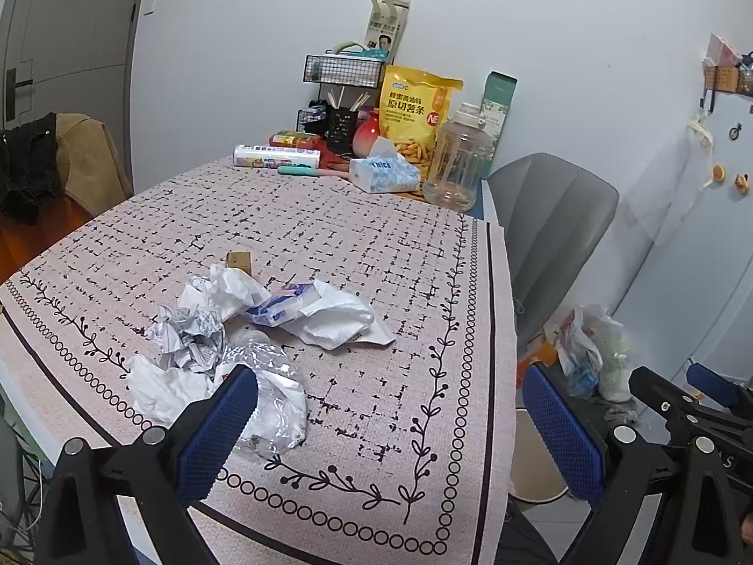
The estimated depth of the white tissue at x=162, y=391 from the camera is 18.4cm.
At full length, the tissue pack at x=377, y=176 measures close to 15.5cm.
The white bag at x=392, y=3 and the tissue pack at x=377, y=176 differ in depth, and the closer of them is the tissue pack.
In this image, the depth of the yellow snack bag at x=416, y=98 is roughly 75.1cm.
